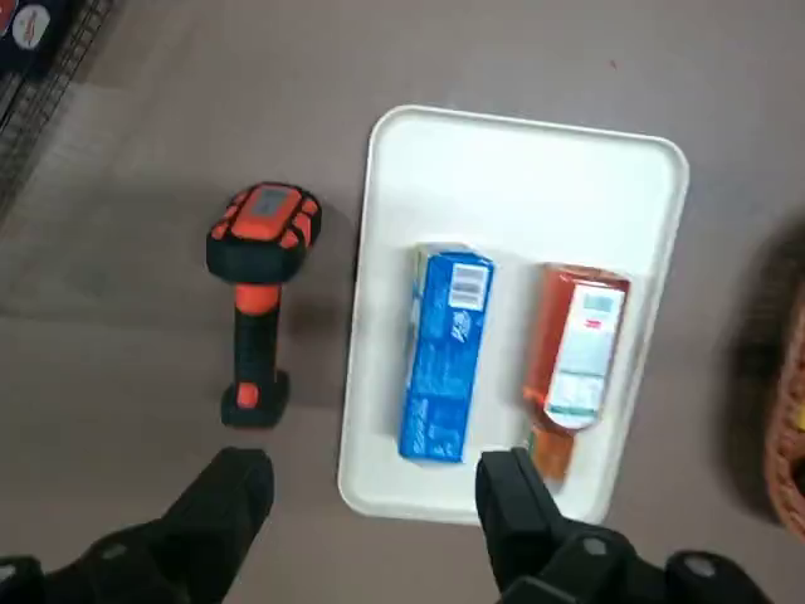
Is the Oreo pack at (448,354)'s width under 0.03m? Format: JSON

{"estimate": false}

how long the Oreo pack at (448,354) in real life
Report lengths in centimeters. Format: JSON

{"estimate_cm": 18.0}

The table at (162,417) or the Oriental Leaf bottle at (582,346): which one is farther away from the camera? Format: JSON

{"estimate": "table"}

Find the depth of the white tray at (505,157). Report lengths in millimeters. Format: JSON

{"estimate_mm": 405}

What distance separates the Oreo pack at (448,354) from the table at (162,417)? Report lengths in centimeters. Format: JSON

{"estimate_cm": 28.4}

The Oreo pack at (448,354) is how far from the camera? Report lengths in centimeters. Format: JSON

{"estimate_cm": 38.8}

